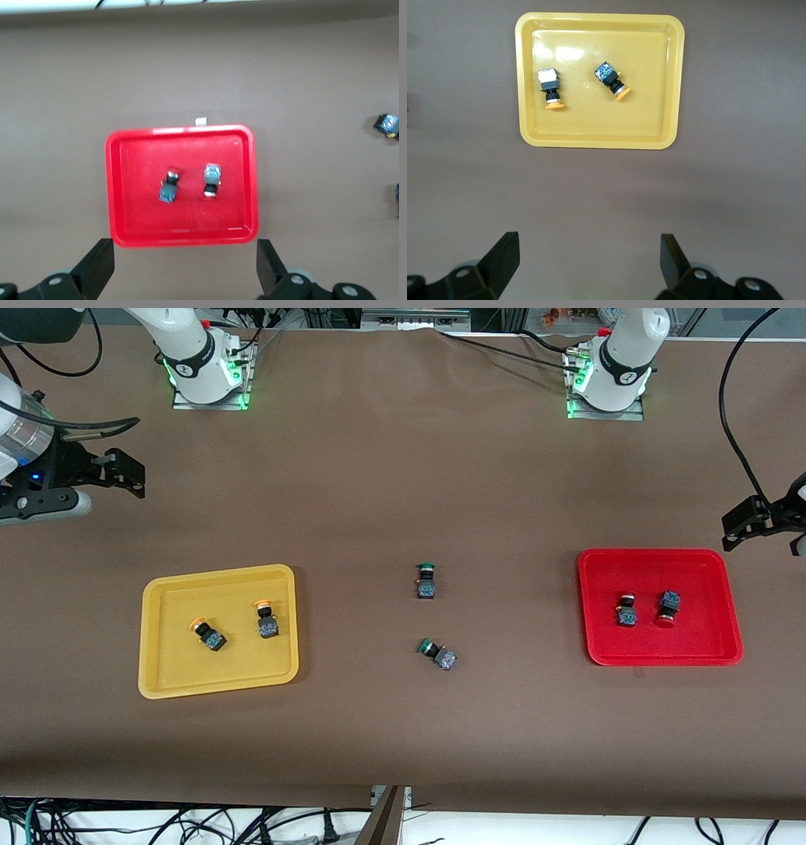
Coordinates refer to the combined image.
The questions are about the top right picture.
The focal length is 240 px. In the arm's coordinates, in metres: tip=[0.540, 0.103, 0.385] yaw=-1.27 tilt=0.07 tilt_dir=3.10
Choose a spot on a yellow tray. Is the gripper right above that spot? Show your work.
Yellow tray: at (600, 142)
Where the gripper would land: (605, 147)
Error right in the picture ≈ -0.011 m
Error up in the picture ≈ 0.010 m
Picture right, in the arm's axes = (cos(yaw), sin(yaw)) = (cos(-1.27), sin(-1.27)) = (0.296, -0.955)
Picture up, in the arm's axes = (-sin(yaw), cos(yaw)) = (0.955, 0.296)
Move = error right * picture right + error up * picture up = -0.011 * (0.296, -0.955) + 0.010 * (0.955, 0.296) = (0.006, 0.013) m
Goal = tip + move = (0.540, 0.103) + (0.006, 0.013) = (0.546, 0.116) m
Length of the move = sqrt(0.006^2 + 0.013^2) = 0.014 m
Lined up (within 0.02 m)? 0.014 < 0.02, so yes
